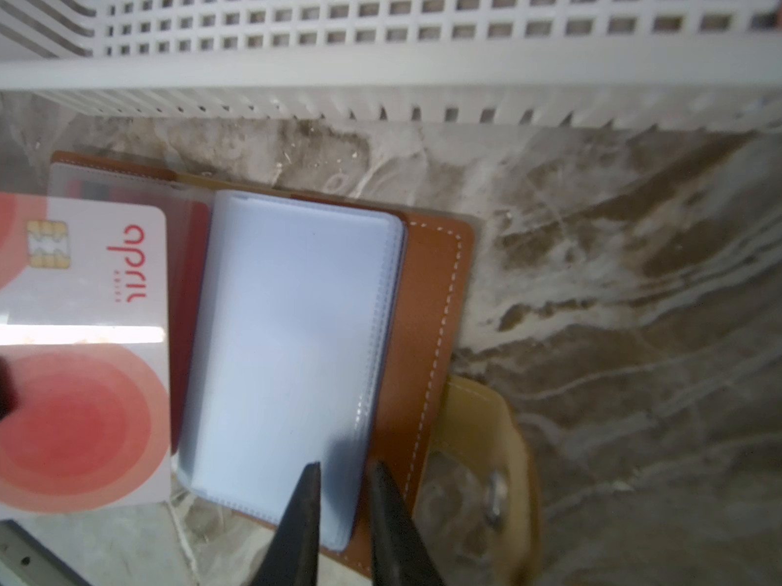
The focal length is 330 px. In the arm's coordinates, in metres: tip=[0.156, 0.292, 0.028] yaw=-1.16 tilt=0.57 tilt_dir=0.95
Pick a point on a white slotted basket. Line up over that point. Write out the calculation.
White slotted basket: pixel (340, 67)
Spot straight below the gripper: (346, 473)
Offset right in the picture ≈ 0.009 m
Offset up in the picture ≈ 0.091 m
Picture right, in the arm's axes = (cos(yaw), sin(yaw)) = (cos(-1.16), sin(-1.16)) = (0.399, -0.917)
Picture up, in the arm's axes = (-sin(yaw), cos(yaw)) = (0.917, 0.399)
Move = offset right × picture right + offset up × picture up = 0.009 × (0.399, -0.917) + 0.091 × (0.917, 0.399) = (0.087, 0.028) m
New position = tip + move = (0.156, 0.292) + (0.087, 0.028) = (0.243, 0.320) m
Distance to move = √(0.087² + 0.028²) = 0.091 m
Lined up to begin with (within 0.02 m)? 0.091 ≥ 0.02, so no
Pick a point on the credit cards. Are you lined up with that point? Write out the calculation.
Credit cards: pixel (60, 408)
Spot straight below the gripper: (346, 473)
Offset right in the picture ≈ -0.075 m
Offset up in the picture ≈ 0.021 m
Picture right, in the arm's axes = (cos(yaw), sin(yaw)) = (cos(-1.16), sin(-1.16)) = (0.399, -0.917)
Picture up, in the arm's axes = (-sin(yaw), cos(yaw)) = (0.917, 0.399)
Move = offset right × picture right + offset up × picture up = -0.075 × (0.399, -0.917) + 0.021 × (0.917, 0.399) = (-0.011, 0.077) m
New position = tip + move = (0.156, 0.292) + (-0.011, 0.077) = (0.145, 0.369) m
Distance to move = √((-0.011)² + 0.077²) = 0.078 m
Lined up (within 0.02 m)? 0.078 ≥ 0.02, so no
